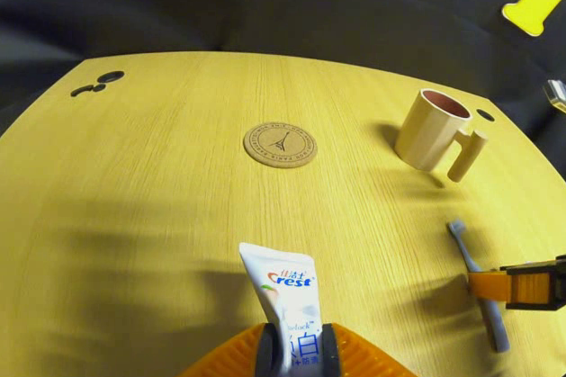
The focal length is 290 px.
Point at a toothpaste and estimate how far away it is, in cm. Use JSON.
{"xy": [280, 271], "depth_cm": 14.0}
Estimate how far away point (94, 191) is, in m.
0.258
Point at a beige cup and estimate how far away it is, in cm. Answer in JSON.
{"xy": [435, 118], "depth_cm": 31.4}
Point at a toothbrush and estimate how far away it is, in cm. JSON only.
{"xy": [456, 226], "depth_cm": 32.1}
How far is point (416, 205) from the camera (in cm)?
34.0
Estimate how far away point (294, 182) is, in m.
0.327
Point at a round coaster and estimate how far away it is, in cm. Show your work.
Pixel: (280, 145)
Endpoints: (244, 145), (316, 145)
Span in the image = 316 − 244 = 72 px
Physical span ≈ 9.5 cm
Distance from the camera = focal length × physical span ÷ span in the image = 290 × 9.5 ÷ 72 = 38.3 cm
